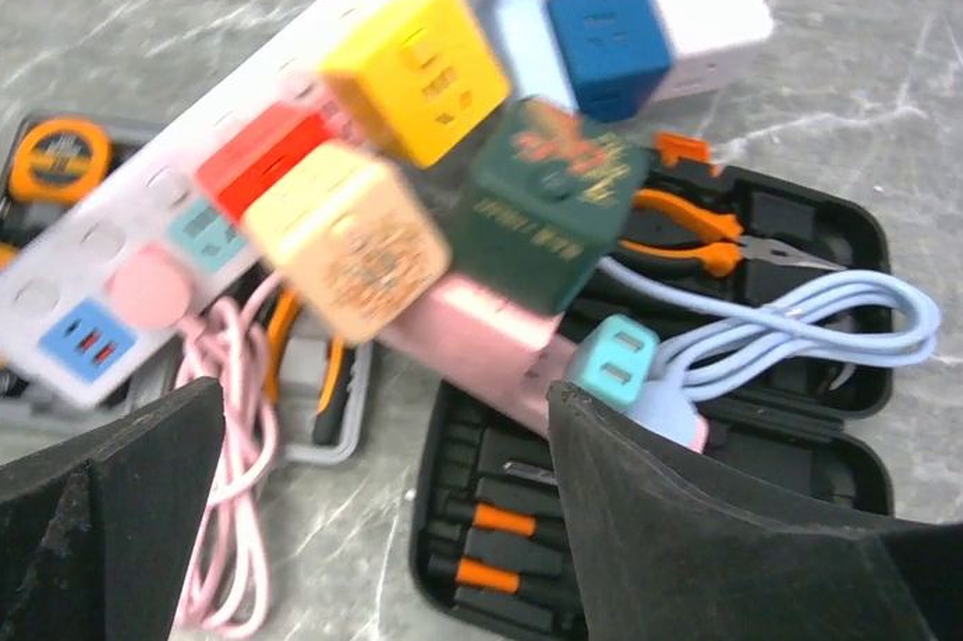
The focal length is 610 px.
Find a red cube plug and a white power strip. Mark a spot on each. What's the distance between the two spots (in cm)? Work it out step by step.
Red cube plug: at (261, 153), depth ~ 26.3 cm
White power strip: at (39, 312), depth ~ 29.4 cm
Offset in the image plane ~ 13.5 cm
Depth offset = 29.4 - 26.3 = 3.1 cm
Distance = sqrt(offset in the image plane**2 + depth offset**2) = sqrt(13.5**2 + 3.1**2) = 13.9 cm
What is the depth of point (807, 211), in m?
0.38
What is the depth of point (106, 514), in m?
0.09
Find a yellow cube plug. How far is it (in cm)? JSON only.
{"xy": [413, 73], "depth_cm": 27.0}
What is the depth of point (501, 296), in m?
0.25
